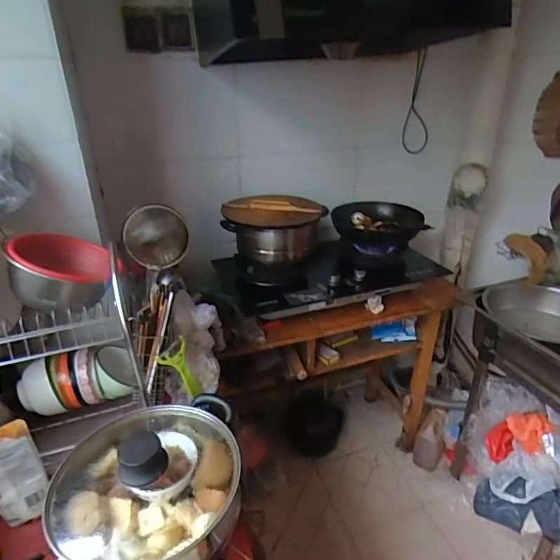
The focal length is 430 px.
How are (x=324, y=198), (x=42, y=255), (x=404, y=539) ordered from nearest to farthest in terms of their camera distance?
(x=42, y=255), (x=404, y=539), (x=324, y=198)

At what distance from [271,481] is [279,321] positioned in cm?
59.6

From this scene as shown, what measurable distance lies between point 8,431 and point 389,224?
4.105 feet

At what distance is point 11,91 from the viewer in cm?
77.6

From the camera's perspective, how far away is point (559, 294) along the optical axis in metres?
1.397

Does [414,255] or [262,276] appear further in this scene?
[414,255]

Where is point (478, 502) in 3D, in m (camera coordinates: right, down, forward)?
(0.586, 0.657, 1.256)

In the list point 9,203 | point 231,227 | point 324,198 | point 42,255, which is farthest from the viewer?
point 324,198

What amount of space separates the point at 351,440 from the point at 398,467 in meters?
0.203

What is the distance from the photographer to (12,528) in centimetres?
74.8

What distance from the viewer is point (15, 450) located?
0.728 meters

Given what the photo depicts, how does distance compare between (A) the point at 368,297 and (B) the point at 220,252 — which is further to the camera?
(B) the point at 220,252

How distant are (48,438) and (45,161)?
57.0 centimetres

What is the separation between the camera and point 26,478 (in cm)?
74.8

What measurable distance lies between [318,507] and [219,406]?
3.221 ft

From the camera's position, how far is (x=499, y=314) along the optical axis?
1433 mm

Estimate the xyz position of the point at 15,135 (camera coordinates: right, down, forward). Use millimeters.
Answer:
(-501, -273, 806)

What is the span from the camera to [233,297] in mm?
1422

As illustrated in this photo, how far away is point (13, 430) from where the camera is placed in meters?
0.718

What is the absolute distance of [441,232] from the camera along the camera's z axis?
1.817 metres

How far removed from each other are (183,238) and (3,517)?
60.0 cm

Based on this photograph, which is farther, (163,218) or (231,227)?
(231,227)

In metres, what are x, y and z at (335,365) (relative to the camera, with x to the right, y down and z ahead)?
(0.185, 0.282, 1.412)
